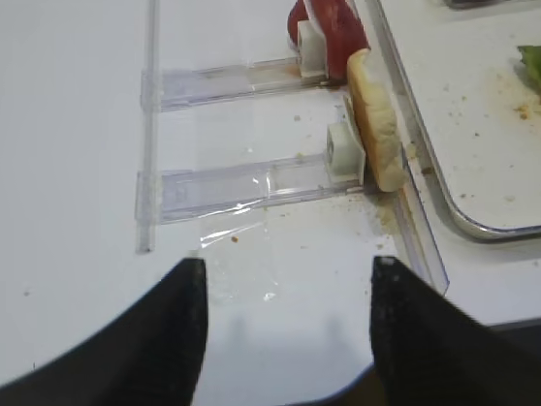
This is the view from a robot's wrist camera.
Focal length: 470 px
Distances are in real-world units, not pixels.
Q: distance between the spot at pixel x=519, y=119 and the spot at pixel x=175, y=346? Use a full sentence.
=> Going straight from the spot at pixel x=519, y=119 to the spot at pixel x=175, y=346 covers 32.6 centimeters.
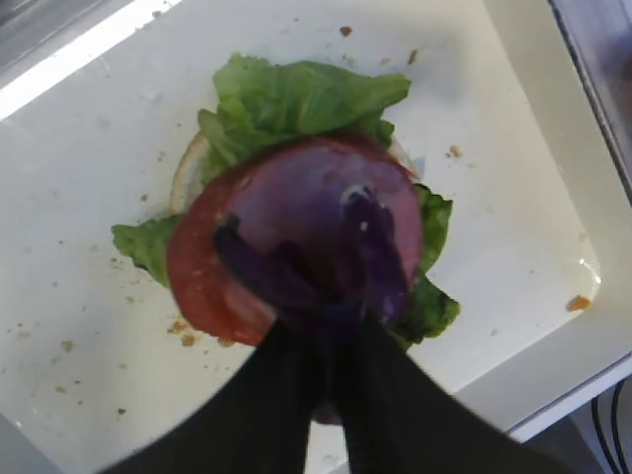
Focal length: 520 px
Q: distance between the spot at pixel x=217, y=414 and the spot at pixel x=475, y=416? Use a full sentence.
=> Going straight from the spot at pixel x=217, y=414 to the spot at pixel x=475, y=416 covers 3.5 centimeters.
